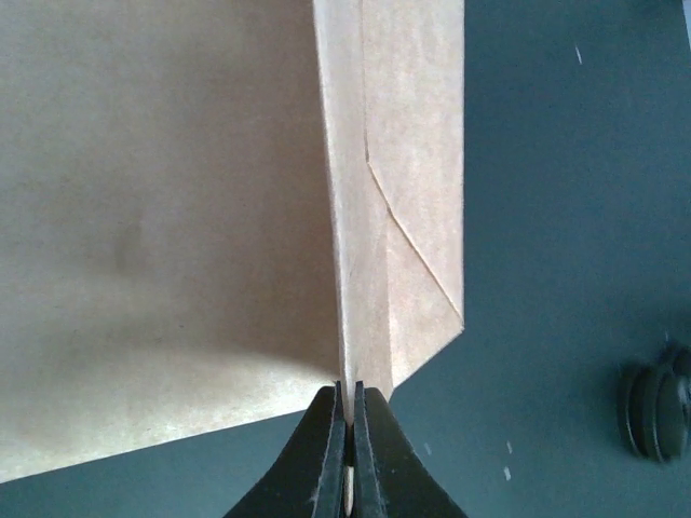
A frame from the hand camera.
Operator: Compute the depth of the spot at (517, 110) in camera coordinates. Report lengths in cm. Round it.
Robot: 35cm
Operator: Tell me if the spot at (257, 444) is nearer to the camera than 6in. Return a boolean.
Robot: false
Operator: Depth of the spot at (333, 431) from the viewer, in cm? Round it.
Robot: 7cm
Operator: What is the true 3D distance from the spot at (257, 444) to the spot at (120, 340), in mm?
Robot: 97mm
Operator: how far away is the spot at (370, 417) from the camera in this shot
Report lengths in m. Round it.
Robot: 0.07m
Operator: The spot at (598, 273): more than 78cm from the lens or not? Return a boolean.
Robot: false
